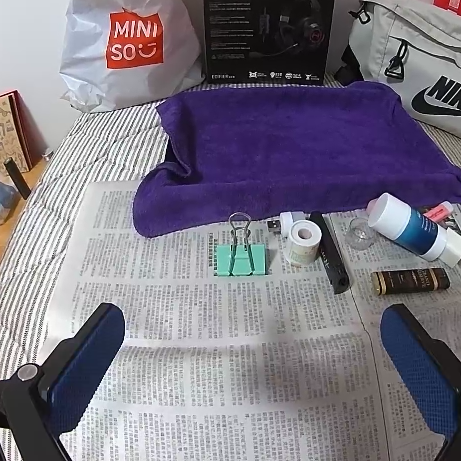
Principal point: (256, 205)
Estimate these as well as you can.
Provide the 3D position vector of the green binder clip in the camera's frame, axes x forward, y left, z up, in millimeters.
(259, 9, -34)
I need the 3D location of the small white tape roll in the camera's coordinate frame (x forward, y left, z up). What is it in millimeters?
(251, -42, -19)
